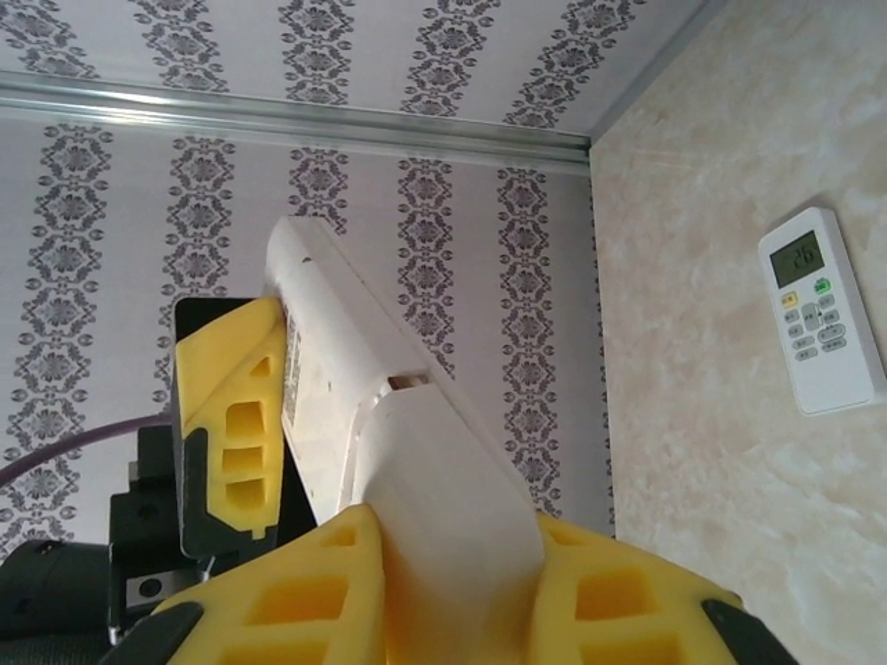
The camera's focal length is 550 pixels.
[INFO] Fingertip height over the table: 302 mm
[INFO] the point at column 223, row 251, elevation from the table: 443 mm
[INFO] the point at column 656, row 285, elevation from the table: 0 mm
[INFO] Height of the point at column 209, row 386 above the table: 352 mm
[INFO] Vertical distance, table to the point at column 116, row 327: 550 mm
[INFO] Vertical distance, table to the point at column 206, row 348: 355 mm
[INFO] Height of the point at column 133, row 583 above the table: 378 mm
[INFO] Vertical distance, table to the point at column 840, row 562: 0 mm
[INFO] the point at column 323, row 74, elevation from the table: 332 mm
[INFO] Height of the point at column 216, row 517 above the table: 351 mm
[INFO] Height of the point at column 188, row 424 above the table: 357 mm
